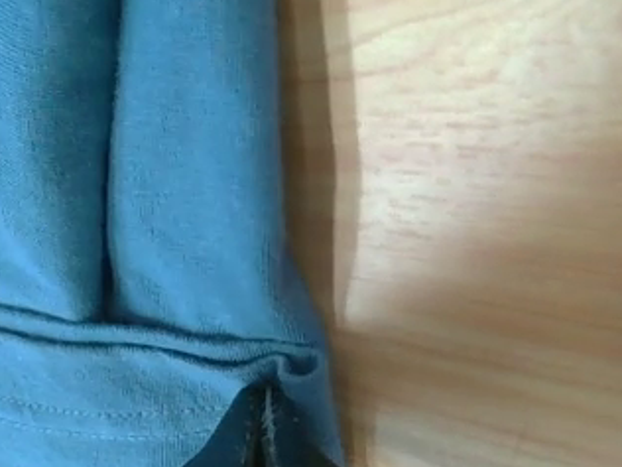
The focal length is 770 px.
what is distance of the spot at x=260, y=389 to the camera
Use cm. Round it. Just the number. 13
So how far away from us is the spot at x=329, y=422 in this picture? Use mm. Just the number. 136
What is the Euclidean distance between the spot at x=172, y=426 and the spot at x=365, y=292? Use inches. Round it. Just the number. 2
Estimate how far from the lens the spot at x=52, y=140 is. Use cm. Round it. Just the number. 13
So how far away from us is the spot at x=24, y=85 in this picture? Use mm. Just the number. 124
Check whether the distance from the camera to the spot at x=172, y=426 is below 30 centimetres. Yes
